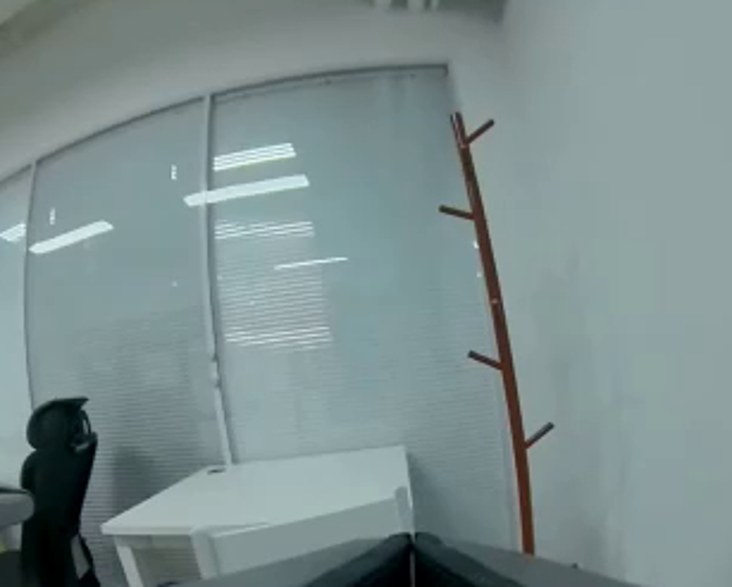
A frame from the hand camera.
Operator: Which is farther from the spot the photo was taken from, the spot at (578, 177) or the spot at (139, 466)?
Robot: The spot at (139, 466).
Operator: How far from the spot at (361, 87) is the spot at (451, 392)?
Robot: 1.25 m.
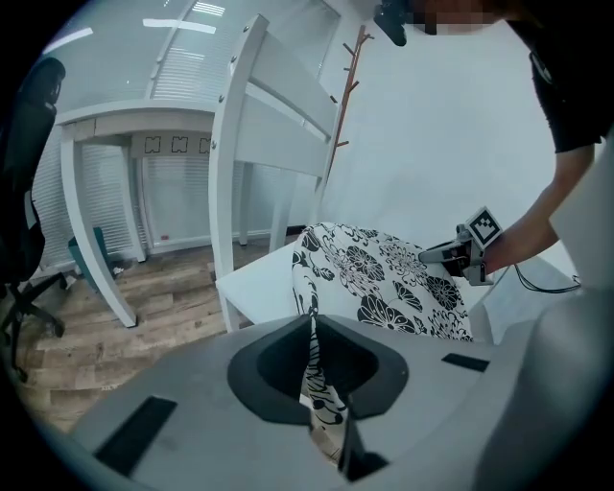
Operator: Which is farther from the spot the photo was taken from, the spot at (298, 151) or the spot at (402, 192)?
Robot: The spot at (402, 192).
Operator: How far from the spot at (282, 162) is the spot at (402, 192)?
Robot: 0.87 m.
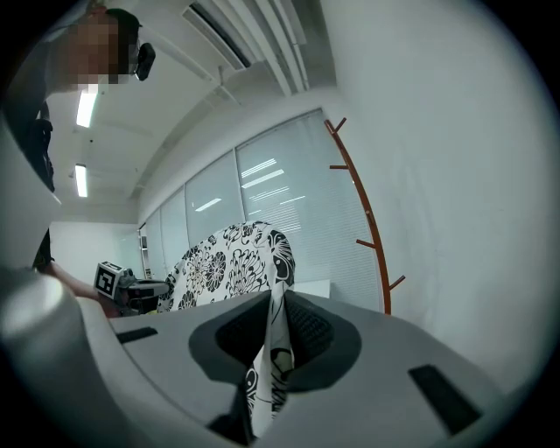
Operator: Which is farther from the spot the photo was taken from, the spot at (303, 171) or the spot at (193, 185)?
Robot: The spot at (193, 185).
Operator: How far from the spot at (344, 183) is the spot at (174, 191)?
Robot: 2.61 m.
